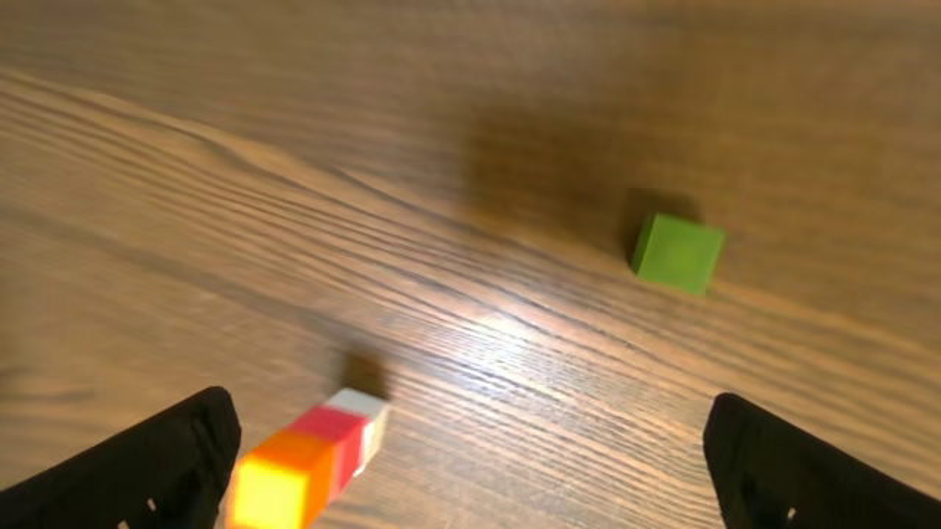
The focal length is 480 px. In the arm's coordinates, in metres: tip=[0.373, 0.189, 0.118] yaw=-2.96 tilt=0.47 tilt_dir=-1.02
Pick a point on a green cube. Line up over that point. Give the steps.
Green cube: pixel (677, 252)
Where the gripper would land: (521, 319)
Offset right in the picture ≈ 0.062 m
Offset up in the picture ≈ 0.034 m
Picture right, in the arm's axes = (cos(yaw), sin(yaw)) = (cos(-2.96), sin(-2.96)) = (-0.984, -0.181)
Picture up, in the arm's axes = (-sin(yaw), cos(yaw)) = (0.181, -0.984)
Move = offset right · picture right + offset up · picture up = 0.062 · (-0.984, -0.181) + 0.034 · (0.181, -0.984) = (-0.055, -0.045) m
Goal = tip + move = (0.373, 0.189) + (-0.055, -0.045) = (0.318, 0.144) m
Length of the move = √((-0.055)² + (-0.045)²) = 0.071 m
Lined up to begin with (within 0.02 m)? 0.071 ≥ 0.02, so no
